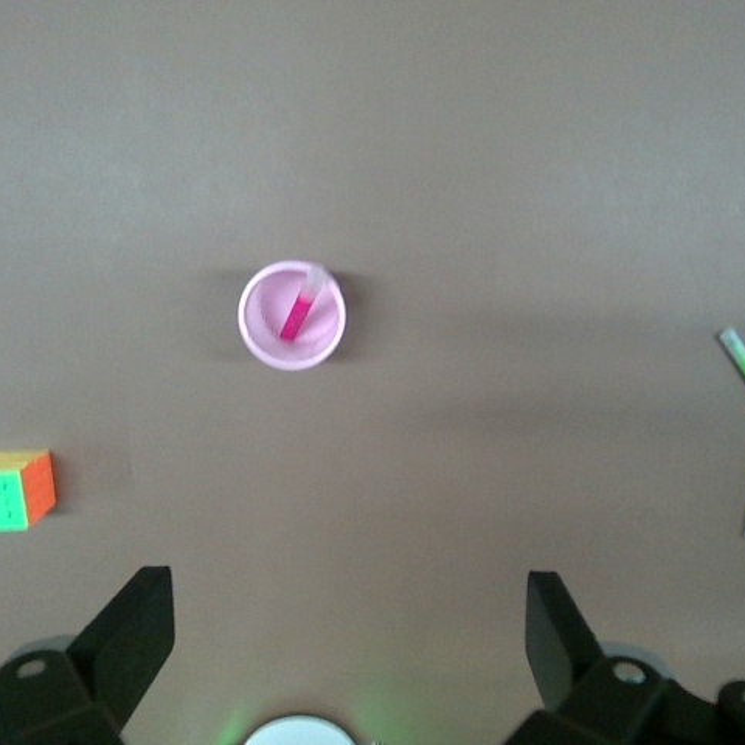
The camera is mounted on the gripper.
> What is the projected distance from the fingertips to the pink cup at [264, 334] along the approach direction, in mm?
It's 403 mm.
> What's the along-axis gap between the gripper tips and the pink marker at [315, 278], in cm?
Looks like 37.5 cm.
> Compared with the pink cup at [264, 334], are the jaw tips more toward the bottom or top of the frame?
The jaw tips are closer to the bottom edge than the pink cup at [264, 334].
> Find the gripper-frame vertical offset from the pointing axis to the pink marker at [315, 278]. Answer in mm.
It's 118 mm up in the gripper's frame.
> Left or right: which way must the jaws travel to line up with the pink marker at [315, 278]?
Left!
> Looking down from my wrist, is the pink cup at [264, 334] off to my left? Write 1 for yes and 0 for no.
1
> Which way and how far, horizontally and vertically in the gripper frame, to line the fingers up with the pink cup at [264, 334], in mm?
It's 105 mm left and 69 mm up.
